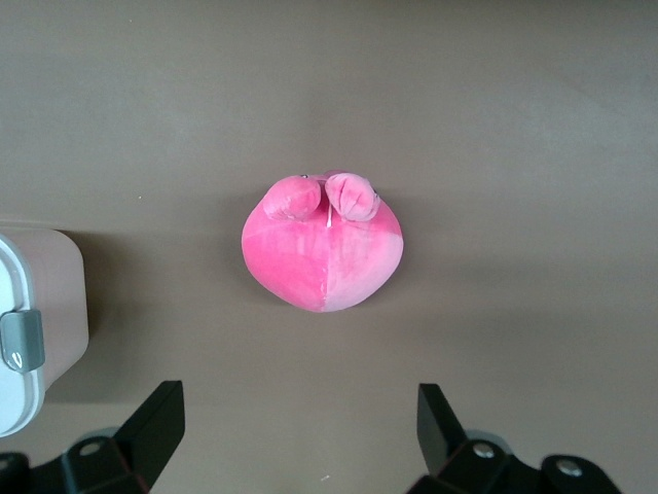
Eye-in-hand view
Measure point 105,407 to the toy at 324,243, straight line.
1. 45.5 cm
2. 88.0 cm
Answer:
1
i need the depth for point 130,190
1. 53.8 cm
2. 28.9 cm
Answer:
1
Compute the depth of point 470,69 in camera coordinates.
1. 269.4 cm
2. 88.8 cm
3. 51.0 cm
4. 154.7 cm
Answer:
3
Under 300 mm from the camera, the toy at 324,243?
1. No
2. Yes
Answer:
1
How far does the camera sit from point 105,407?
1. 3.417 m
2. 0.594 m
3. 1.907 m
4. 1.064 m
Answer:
2
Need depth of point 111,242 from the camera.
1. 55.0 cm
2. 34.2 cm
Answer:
1
